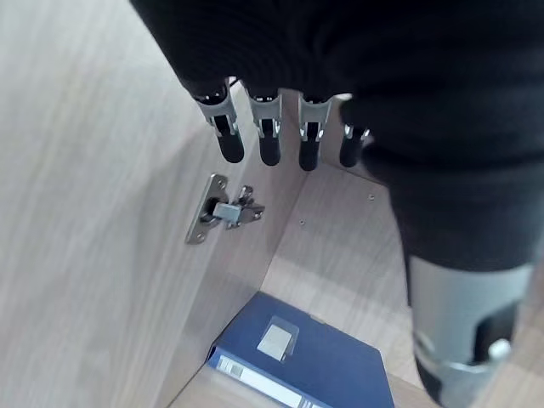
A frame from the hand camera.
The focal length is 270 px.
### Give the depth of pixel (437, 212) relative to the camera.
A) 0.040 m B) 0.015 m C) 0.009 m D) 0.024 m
A)

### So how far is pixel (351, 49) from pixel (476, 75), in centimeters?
1.5 cm.

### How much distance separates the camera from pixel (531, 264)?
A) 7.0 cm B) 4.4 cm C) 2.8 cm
B)

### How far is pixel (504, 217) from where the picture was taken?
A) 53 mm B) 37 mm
B)

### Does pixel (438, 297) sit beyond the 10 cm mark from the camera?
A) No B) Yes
A)

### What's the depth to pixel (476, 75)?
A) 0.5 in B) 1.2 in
B)

